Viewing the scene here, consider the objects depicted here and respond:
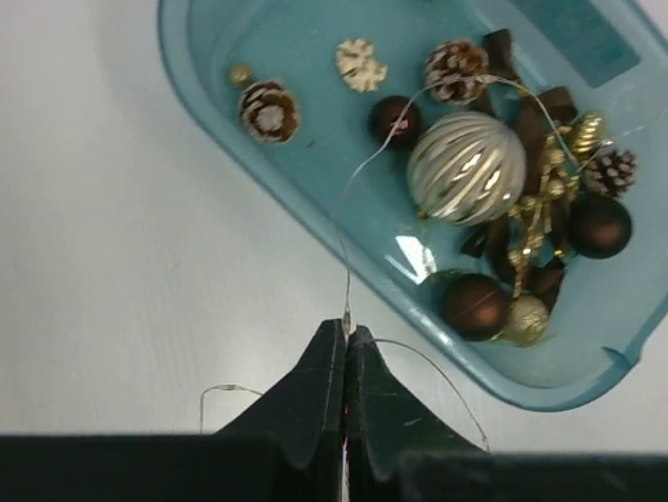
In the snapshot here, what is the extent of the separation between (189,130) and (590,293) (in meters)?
0.308

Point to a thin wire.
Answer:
[346, 261]

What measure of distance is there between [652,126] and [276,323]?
0.306m

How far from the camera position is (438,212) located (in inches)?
14.29

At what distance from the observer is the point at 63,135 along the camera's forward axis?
1.171 feet

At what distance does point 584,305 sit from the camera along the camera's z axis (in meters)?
0.405

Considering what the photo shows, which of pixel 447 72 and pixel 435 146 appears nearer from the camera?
pixel 435 146

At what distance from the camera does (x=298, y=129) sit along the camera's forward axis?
15.34 inches

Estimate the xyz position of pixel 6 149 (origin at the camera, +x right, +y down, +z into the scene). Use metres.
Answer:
(-0.204, -0.063, 0.349)

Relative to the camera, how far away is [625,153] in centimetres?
41.7

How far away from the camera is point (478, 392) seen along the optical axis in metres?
0.419

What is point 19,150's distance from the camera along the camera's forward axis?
0.351 m

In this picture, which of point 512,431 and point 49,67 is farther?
point 512,431

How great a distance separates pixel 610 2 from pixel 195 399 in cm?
37.6

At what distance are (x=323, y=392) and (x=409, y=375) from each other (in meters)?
0.324

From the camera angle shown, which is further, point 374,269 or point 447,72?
point 447,72

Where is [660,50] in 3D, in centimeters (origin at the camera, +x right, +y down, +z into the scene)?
(21.4, -13.1, 36.4)

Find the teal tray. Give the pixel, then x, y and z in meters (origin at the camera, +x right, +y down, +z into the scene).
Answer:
[183, 45], at (-0.079, -0.108, 0.296)

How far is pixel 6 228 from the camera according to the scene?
0.348 m
